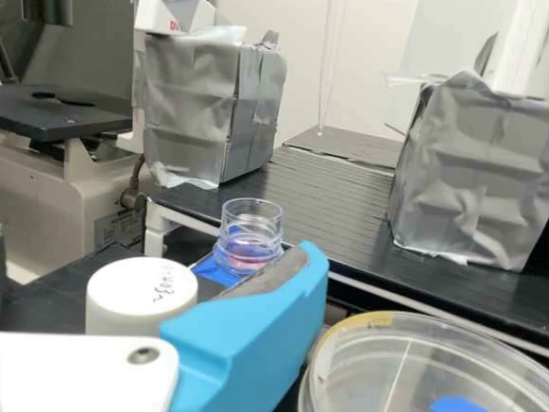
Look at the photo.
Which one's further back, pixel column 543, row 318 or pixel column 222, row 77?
pixel column 222, row 77
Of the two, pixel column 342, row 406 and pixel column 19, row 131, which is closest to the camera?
pixel column 342, row 406
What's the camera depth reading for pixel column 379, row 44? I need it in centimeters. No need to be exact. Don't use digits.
one hundred eleven centimetres
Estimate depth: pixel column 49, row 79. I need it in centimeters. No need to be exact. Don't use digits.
one hundred nineteen centimetres
